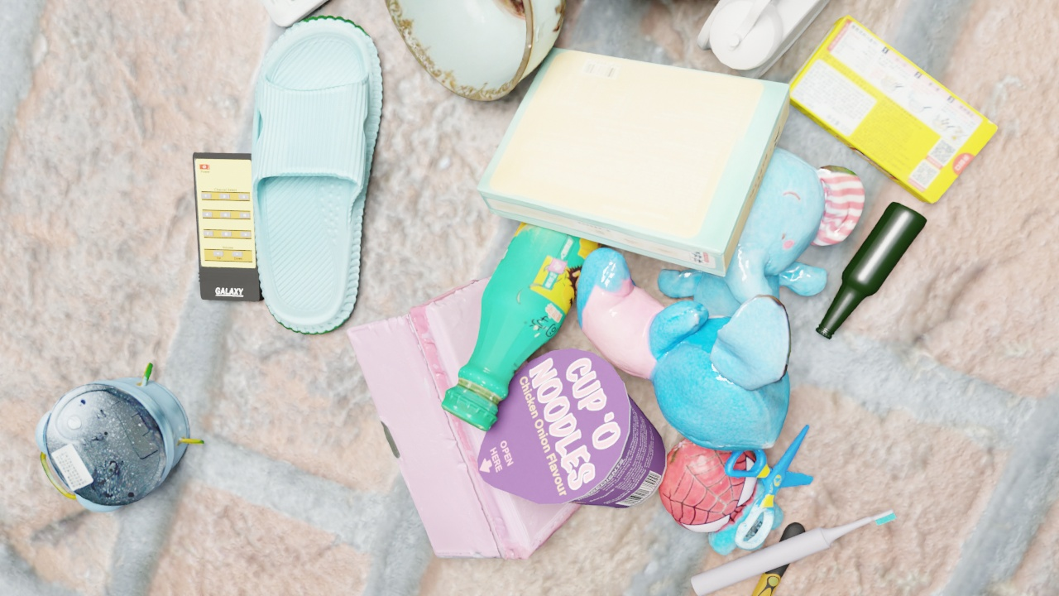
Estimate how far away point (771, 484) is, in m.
0.64
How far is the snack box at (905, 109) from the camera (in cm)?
61.1
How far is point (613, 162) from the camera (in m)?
0.54
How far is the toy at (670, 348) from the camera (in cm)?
57.1
